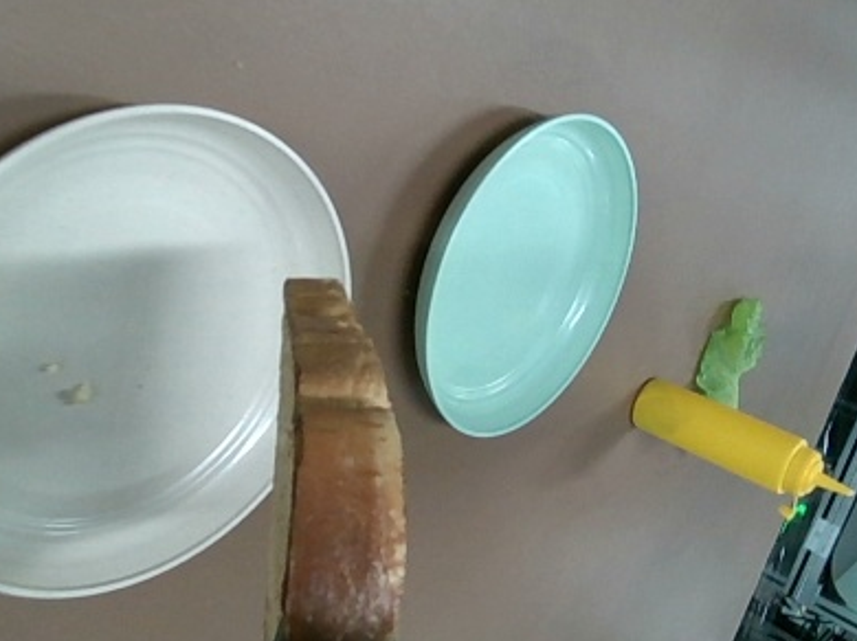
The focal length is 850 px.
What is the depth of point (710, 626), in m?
1.311
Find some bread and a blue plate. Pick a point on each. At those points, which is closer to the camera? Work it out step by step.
Bread: at (339, 486), depth ≈ 13.2 cm
Blue plate: at (535, 244), depth ≈ 52.6 cm
Comparison: 13.2 < 52.6
Closer: bread
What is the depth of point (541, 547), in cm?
72.3
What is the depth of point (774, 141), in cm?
76.5
